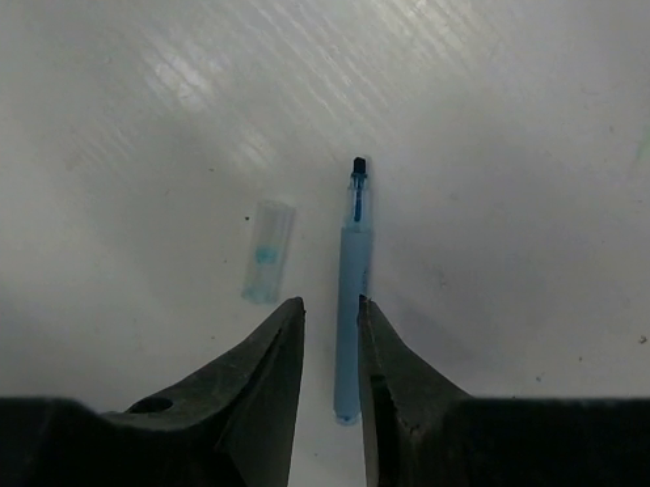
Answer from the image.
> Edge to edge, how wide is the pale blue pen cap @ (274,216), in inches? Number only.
0.5
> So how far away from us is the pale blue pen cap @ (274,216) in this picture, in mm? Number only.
195
